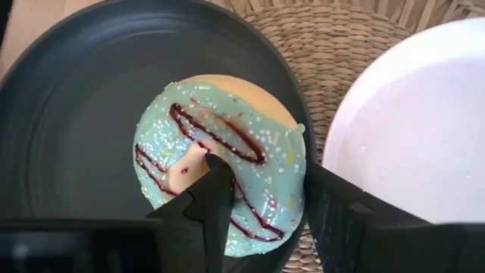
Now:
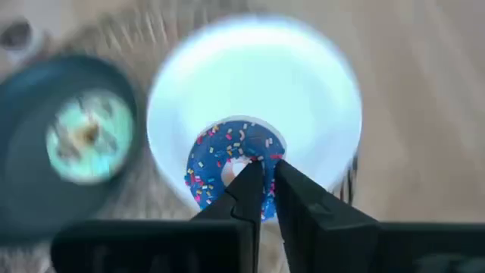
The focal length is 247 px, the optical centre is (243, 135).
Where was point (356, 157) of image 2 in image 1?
out of view
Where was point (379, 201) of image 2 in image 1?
out of view
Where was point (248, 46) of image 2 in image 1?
out of view
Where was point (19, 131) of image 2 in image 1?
[93, 100]
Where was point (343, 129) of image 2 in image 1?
out of view
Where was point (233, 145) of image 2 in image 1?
moved
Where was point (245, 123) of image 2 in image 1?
moved
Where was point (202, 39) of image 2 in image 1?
[443, 36]
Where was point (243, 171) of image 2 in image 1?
on the gripper
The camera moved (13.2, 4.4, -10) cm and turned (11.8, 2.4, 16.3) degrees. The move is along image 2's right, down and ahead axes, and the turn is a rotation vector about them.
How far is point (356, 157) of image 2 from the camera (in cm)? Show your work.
In image 1: out of view, so can't triangulate
Depth by eye ≈ 23.1 cm
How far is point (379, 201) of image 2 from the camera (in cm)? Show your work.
In image 1: out of view, so can't triangulate
Depth by eye ≈ 21.8 cm
